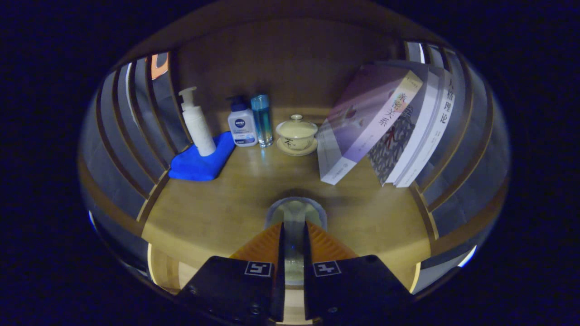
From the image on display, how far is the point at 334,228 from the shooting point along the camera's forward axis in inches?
7.17

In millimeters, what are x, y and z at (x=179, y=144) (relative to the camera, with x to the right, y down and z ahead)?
(-302, -62, 289)

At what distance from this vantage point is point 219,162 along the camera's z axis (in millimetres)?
278

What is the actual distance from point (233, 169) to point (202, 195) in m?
0.09

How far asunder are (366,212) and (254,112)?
0.958ft

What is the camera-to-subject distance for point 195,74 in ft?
0.69

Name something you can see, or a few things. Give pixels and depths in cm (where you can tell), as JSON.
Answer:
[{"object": "desk", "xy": [217, 208], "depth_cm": 20.7}, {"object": "clear glass", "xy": [295, 213]}]

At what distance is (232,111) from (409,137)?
0.33 meters

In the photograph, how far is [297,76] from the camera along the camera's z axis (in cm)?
24.2

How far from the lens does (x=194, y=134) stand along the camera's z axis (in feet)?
0.84

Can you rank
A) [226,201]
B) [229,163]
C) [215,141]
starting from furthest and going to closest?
1. [215,141]
2. [229,163]
3. [226,201]

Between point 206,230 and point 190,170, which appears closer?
point 206,230

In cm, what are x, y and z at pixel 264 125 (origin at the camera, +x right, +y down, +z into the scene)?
(-6.3, -9.7, 29.7)

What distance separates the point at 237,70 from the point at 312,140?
9.50 inches

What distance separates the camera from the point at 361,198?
0.22 m

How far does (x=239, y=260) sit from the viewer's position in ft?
0.21

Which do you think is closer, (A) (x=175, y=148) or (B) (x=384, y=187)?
(B) (x=384, y=187)

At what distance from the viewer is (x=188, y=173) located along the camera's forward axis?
0.25m
